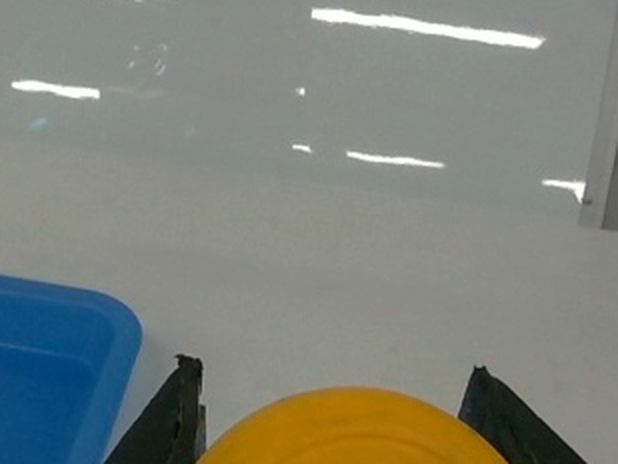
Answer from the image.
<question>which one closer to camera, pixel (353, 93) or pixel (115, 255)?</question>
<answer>pixel (115, 255)</answer>
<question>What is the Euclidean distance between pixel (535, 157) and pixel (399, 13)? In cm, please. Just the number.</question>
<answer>15.7</answer>
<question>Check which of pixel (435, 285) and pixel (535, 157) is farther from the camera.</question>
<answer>pixel (535, 157)</answer>
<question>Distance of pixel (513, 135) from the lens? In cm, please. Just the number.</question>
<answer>64.8</answer>
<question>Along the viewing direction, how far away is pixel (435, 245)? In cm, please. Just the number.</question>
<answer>58.7</answer>
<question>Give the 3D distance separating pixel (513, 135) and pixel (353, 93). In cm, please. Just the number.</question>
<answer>13.1</answer>
